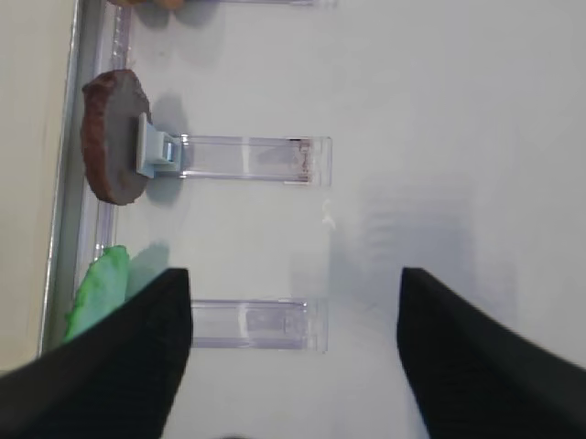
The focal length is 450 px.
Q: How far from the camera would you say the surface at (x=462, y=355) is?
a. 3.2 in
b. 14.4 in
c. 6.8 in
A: a. 3.2 in
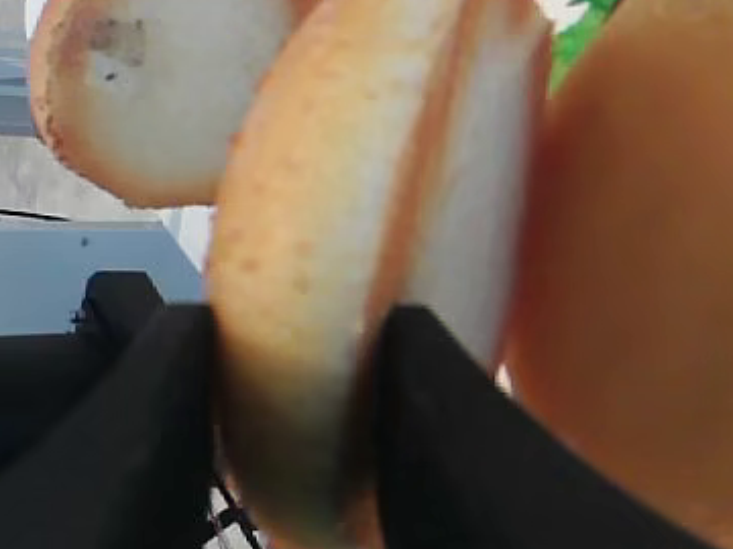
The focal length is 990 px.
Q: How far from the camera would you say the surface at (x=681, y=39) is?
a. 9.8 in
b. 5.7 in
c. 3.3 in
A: b. 5.7 in
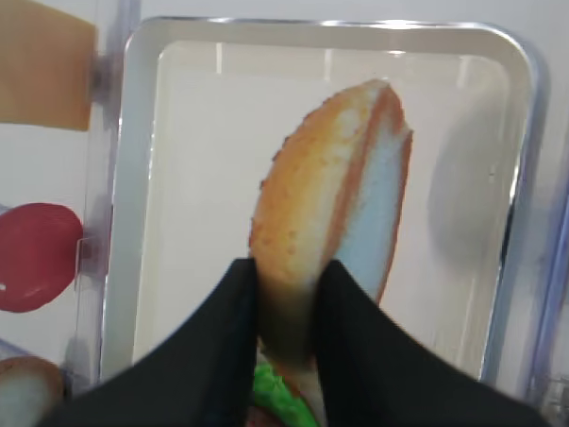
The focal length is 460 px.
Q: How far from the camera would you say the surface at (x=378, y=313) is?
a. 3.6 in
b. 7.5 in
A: a. 3.6 in
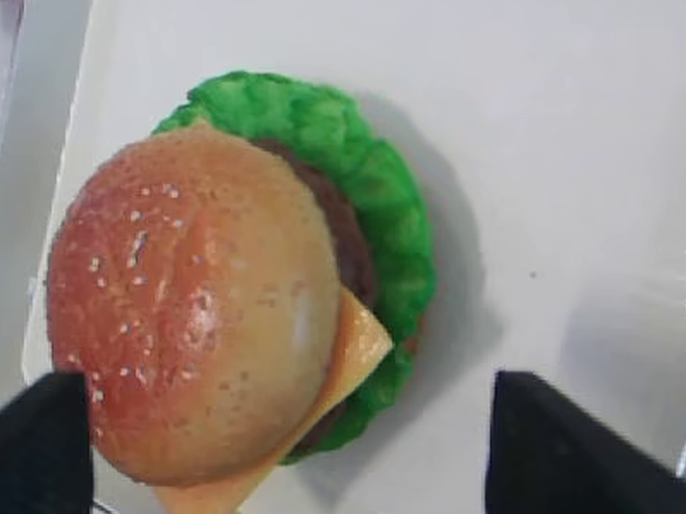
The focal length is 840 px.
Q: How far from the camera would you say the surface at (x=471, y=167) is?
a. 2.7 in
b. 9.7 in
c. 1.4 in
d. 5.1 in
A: b. 9.7 in
